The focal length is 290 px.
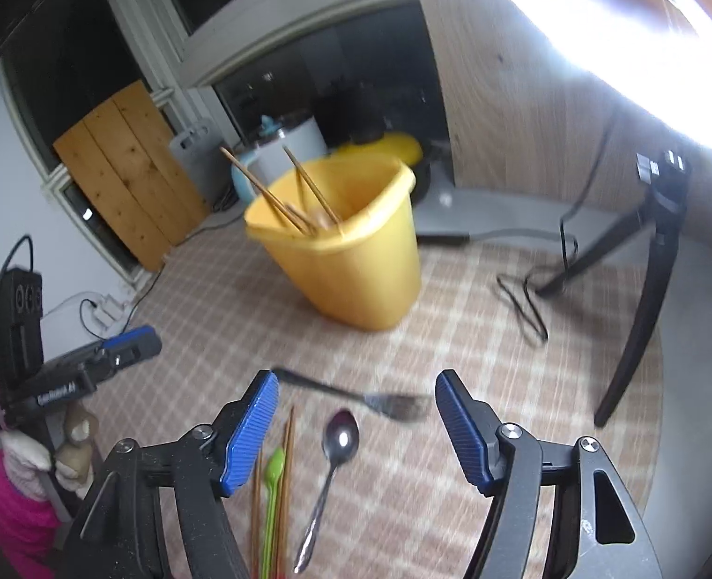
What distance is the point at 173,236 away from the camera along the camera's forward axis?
0.613 metres

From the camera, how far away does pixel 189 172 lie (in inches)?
24.11

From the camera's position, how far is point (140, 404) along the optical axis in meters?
0.329

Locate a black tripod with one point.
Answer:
(653, 269)

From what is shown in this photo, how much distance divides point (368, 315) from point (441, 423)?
0.118m

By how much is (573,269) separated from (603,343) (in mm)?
86

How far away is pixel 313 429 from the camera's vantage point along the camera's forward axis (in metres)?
0.245

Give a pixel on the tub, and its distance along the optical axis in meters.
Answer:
(353,259), 0.205 meters

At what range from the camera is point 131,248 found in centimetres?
51.9

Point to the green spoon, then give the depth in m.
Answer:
[274,466], 0.220 m

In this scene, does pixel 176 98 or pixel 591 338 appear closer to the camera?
pixel 591 338

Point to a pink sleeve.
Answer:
(16, 503)

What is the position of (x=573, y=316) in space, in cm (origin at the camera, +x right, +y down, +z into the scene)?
(21.5, 2.5, 22.6)

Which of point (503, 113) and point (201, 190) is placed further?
point (201, 190)

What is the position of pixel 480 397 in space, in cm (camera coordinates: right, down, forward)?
(10.6, 9.1, 21.6)

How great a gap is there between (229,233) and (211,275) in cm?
12.5

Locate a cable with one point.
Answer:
(527,297)

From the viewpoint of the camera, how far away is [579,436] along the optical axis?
0.159 meters

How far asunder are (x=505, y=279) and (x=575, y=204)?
0.668 ft

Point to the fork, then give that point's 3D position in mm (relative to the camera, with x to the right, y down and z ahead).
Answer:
[396, 405], at (35, 101, 237)

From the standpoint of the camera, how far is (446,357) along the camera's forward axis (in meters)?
0.251

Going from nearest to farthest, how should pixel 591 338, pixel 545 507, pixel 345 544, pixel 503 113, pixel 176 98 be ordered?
pixel 545 507, pixel 345 544, pixel 591 338, pixel 503 113, pixel 176 98

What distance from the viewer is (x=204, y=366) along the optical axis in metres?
0.338
